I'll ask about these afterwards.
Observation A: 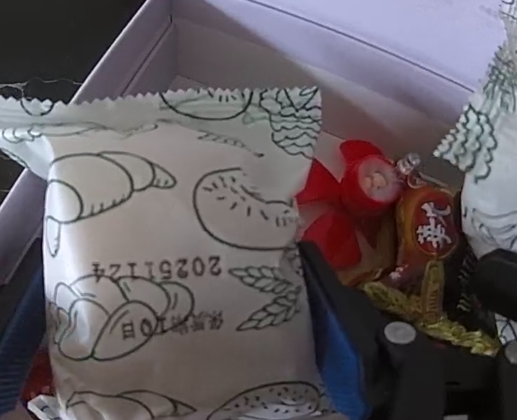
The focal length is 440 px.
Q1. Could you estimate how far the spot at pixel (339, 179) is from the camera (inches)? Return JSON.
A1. {"answer_in": 6.8}

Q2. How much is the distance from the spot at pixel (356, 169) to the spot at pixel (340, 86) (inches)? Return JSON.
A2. {"answer_in": 1.3}

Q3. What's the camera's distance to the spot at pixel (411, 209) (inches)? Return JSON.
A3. {"answer_in": 5.5}

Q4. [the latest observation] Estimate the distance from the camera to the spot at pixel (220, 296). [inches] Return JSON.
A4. {"answer_in": 3.3}

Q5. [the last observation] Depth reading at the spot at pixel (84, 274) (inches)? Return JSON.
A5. {"answer_in": 3.0}

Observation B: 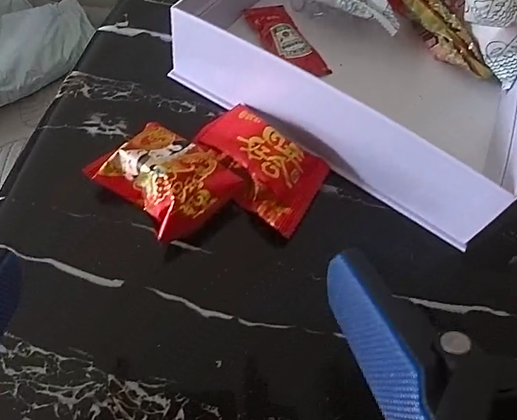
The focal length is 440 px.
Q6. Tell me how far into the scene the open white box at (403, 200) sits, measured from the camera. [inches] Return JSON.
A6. {"answer_in": 9.8}

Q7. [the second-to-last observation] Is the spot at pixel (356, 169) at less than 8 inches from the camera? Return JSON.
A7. {"answer": true}

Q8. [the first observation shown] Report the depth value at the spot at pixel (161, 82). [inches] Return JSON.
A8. {"answer_in": 6.5}

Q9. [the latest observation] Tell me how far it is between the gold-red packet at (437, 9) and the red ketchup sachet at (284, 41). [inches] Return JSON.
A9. {"answer_in": 4.7}

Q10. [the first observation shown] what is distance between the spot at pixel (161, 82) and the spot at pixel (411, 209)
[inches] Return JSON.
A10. {"answer_in": 4.2}

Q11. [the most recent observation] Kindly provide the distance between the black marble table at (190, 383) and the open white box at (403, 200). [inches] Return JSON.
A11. {"answer_in": 6.0}

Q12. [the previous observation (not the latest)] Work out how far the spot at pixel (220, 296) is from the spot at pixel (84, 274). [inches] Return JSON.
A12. {"answer_in": 1.0}

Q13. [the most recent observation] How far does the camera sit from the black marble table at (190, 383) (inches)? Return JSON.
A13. {"answer_in": 7.8}

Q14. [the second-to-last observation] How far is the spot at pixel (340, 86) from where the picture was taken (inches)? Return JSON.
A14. {"answer_in": 6.1}

